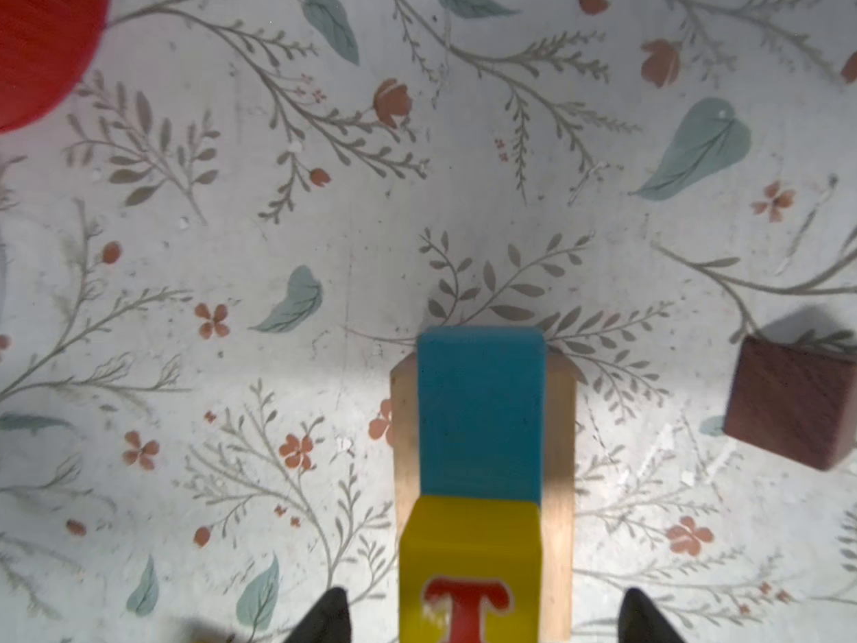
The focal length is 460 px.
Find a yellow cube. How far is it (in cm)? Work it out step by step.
Location: (470, 541)
Edges: (400, 584), (539, 592)
Apparent span = √((539 − 400)² + (592 − 584)²) = 139 px
Actual span ≈ 2.8 cm
Depth = focal length × actual span / apparent span = 460 × 2.8 / 139 = 9.3 cm
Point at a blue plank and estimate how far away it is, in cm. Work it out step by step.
Location: (479, 365)
Edges: (419, 413), (544, 416)
Apparent span = √((544 − 419)² + (416 − 413)²) = 125 px
Actual span ≈ 2.9 cm
Depth = focal length × actual span / apparent span = 460 × 2.9 / 125 = 10.7 cm
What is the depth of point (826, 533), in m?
0.151
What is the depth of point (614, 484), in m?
0.154
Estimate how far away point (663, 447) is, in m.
0.150
